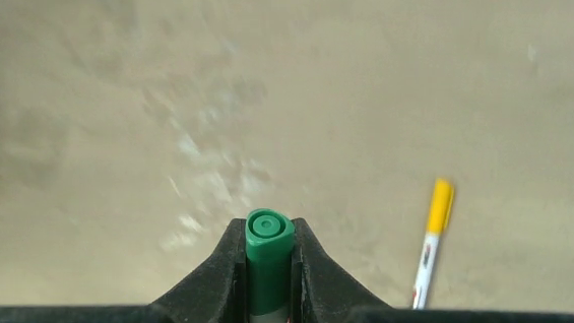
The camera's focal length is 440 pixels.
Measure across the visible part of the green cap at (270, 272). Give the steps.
True span ≈ 3.0 cm
Edges: (270, 210), (270, 312)
Span in pixels = 312 − 210 = 102 px
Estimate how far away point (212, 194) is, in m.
0.39
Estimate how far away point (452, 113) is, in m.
0.35
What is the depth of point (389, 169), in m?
0.36
